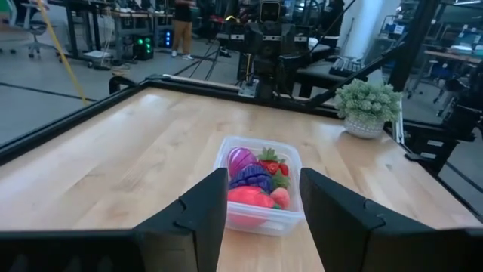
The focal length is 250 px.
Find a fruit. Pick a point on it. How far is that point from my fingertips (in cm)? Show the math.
Where the fingertips would meet: at (266, 181), depth ≈ 11.0 cm
Fruit: at (253, 177), depth ≈ 32.8 cm
Ahead = object depth − fingertip depth = 32.8 − 11.0 = 21.8 cm
Right of the fingertips ≈ 0.4 cm
Down from the fingertips ≈ 3.3 cm
Total distance = √(ahead² + right² + down²) = √(21.8² + 0.4² + 3.3²) = 22.1 cm
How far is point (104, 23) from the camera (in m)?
3.59
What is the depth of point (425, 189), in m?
0.44
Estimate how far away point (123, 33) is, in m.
3.67
